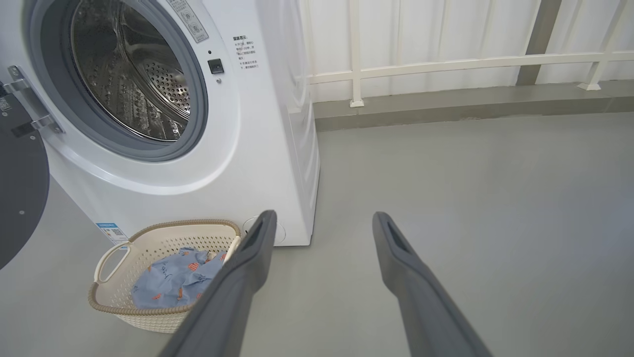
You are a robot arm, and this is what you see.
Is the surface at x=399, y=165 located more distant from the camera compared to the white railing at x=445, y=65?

No

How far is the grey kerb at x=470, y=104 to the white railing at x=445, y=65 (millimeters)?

206 mm

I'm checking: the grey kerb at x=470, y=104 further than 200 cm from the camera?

No

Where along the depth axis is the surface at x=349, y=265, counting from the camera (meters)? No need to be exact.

0.56 m

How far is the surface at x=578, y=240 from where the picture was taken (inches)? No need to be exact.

21 in

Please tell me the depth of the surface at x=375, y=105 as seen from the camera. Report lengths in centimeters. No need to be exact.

119 cm

